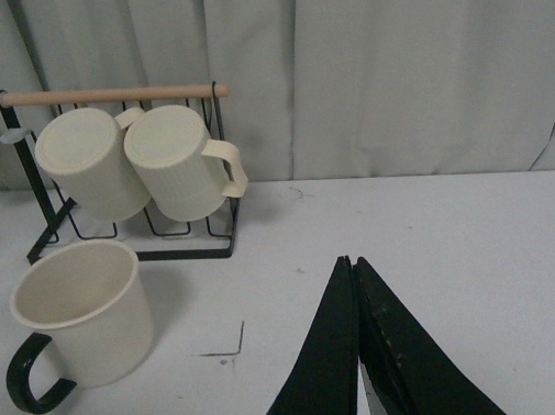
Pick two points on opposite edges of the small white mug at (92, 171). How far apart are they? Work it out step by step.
Actual span ≈ 11.1 cm
Edge pixels: (87, 107), (96, 218)
Apparent span = √((96 - 87)² + (218 - 107)²) = 111 px
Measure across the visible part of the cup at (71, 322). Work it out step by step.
Actual span ≈ 11.3 cm
Edge pixels: (42, 259), (100, 384)
Apparent span = √((100 - 42)² + (384 - 259)²) = 138 px
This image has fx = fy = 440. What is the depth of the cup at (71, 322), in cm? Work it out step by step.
Distance = focal length · actual span / apparent span = 440 · 11.3 / 138 = 36.0 cm
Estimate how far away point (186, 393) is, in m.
0.351
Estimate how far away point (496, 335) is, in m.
0.393
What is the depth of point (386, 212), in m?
0.550
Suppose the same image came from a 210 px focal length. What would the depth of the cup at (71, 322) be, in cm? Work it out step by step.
Distance = focal length · actual span / apparent span = 210 · 11.3 / 138 = 17.2 cm
